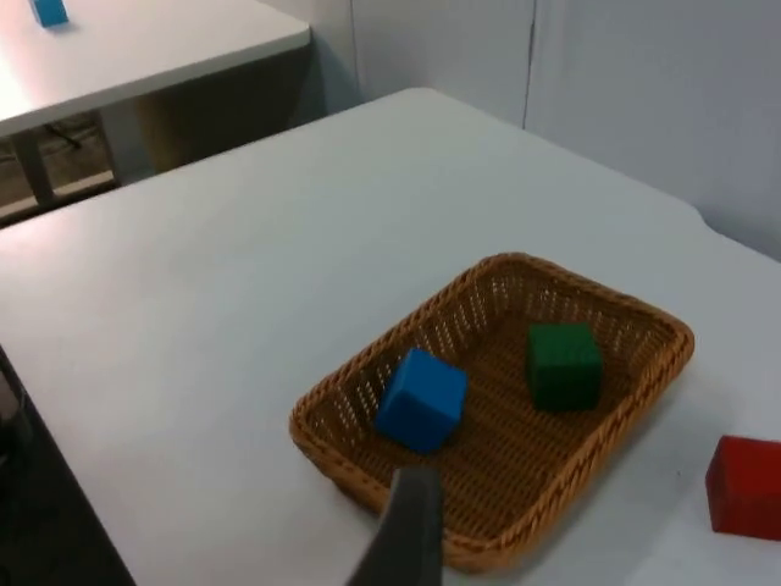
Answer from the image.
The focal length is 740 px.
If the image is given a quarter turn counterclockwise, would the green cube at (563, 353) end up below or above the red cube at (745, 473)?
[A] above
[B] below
B
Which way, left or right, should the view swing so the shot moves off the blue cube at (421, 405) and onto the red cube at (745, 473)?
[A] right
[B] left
A
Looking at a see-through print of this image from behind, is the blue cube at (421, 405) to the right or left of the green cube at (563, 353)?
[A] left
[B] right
B
